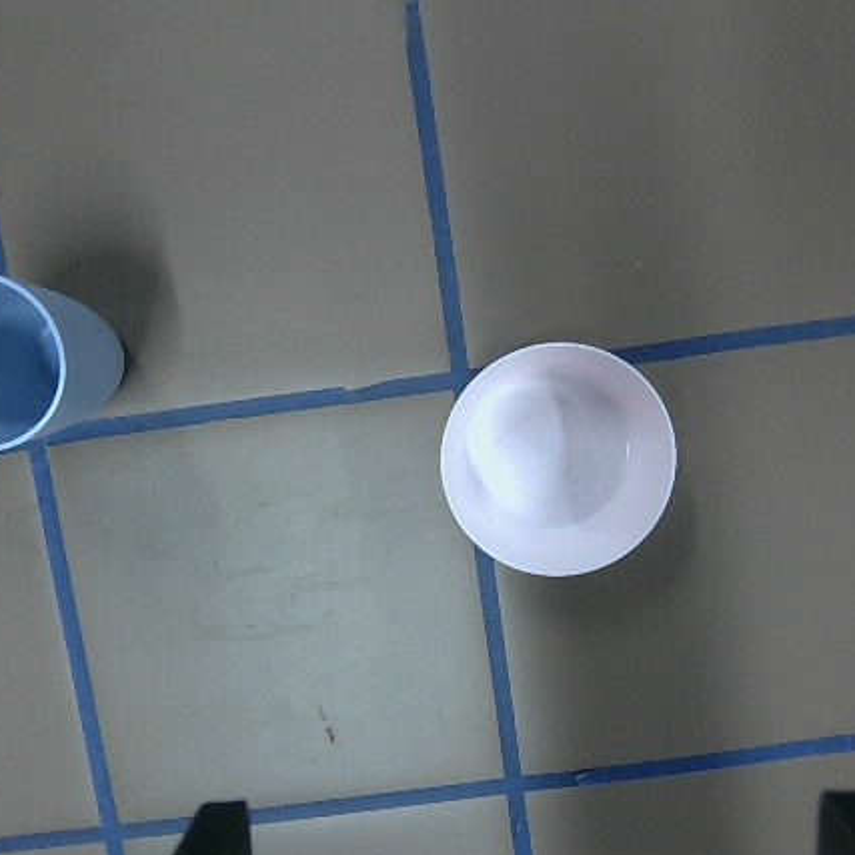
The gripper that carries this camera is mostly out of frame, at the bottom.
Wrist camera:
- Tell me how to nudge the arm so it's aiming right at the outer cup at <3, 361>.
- left by 25 cm, then up by 8 cm
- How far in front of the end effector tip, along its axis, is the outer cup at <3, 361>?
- ~34 cm
